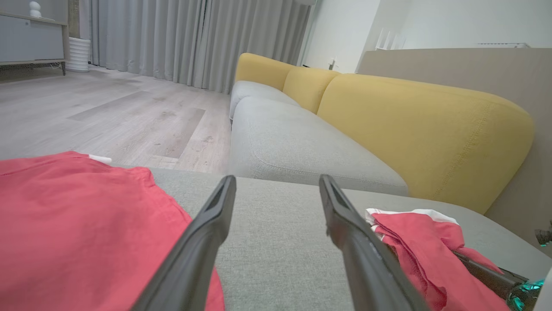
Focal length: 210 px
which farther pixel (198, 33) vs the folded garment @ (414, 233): pixel (198, 33)
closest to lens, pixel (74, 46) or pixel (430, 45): pixel (430, 45)
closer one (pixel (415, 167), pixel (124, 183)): pixel (124, 183)
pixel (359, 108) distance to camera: 44 inches
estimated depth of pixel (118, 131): 48 inches
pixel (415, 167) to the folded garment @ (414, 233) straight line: 23 inches
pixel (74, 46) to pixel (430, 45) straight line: 130 inches
